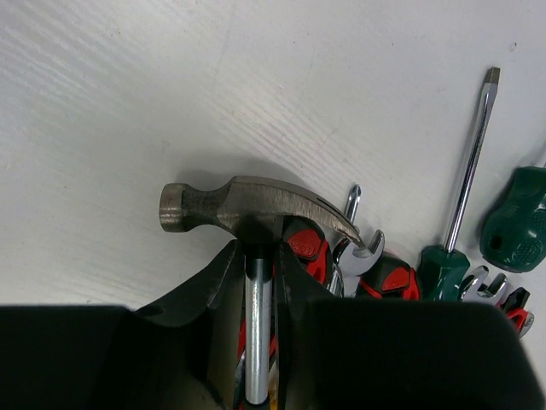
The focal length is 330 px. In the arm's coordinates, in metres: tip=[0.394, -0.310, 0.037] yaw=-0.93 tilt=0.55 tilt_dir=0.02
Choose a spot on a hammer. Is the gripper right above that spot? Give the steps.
Hammer: at (249, 207)
Going straight down, the gripper lands at: (256, 248)
Gap right in the picture: about -0.005 m
Gap up in the picture: about 0.024 m
Picture right, in the arm's axes = (cos(yaw), sin(yaw)) = (cos(-0.93), sin(-0.93)) = (0.598, -0.802)
Picture up, in the arm's axes = (-sin(yaw), cos(yaw)) = (0.802, 0.598)
Move = gap right * picture right + gap up * picture up = -0.005 * (0.598, -0.802) + 0.024 * (0.802, 0.598) = (0.016, 0.018) m
Target = tip + move = (0.394, -0.310) + (0.016, 0.018) = (0.410, -0.292) m
Distance to move = sqrt(0.016^2 + 0.018^2) = 0.024 m
Lined up (within 0.02 m)? 0.024 >= 0.02, so no
